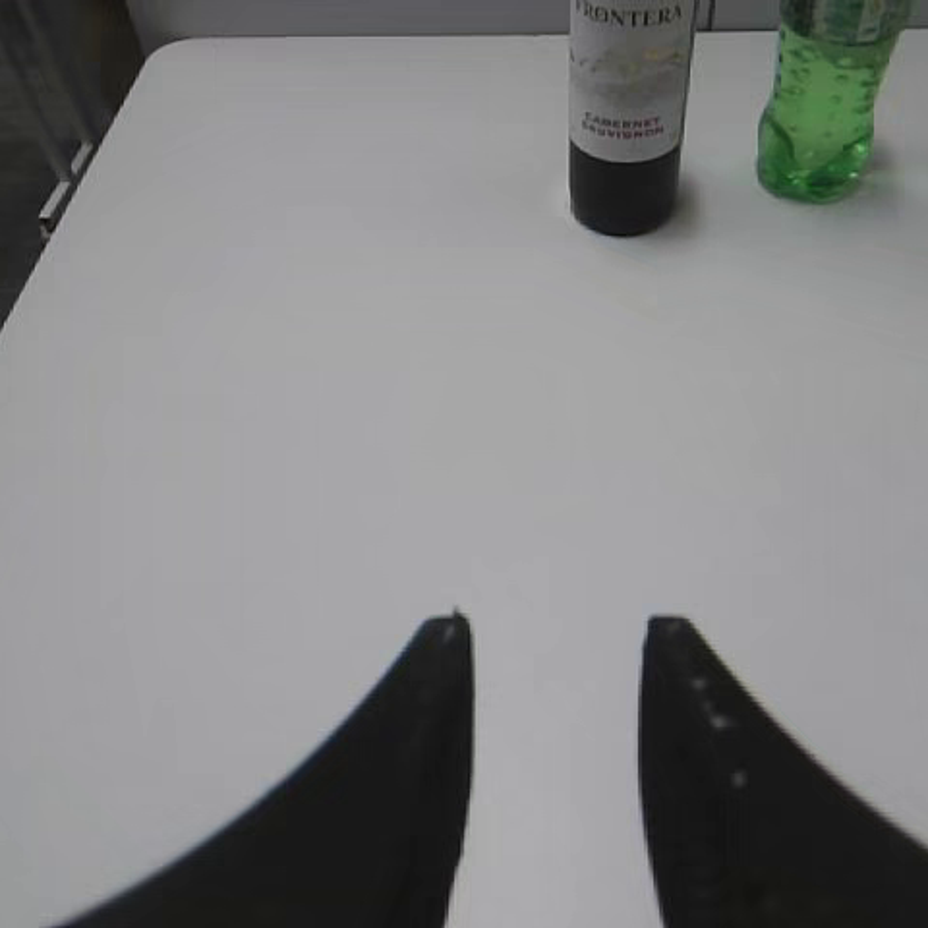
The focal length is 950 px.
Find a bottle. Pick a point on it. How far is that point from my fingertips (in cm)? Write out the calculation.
Where the fingertips would meet: pixel (556, 693), depth ~ 12.0 cm
Bottle: pixel (631, 47), depth ~ 47.4 cm
Forward = object depth - fingertip depth = 47.4 - 12.0 = 35.4 cm
Right of the fingertips ~ 4.4 cm
Down from the fingertips ~ -22.6 cm
Straight-line distance = sqrt(forward**2 + right**2 + down**2) = sqrt(35.4**2 + 4.4**2 + (-22.6)**2) = 42.2 cm
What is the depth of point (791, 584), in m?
0.403
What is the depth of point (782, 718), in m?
0.366
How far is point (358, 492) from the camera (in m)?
0.447
